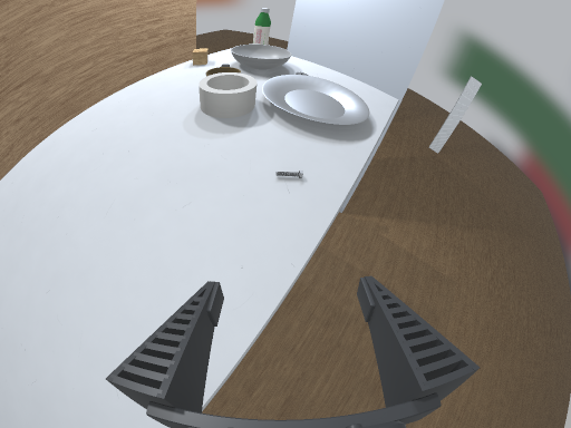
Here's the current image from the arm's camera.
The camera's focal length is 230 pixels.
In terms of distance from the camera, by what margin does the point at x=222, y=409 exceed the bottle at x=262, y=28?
177 mm
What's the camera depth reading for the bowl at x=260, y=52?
571 mm
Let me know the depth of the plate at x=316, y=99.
449 mm
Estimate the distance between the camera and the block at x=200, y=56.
497 mm
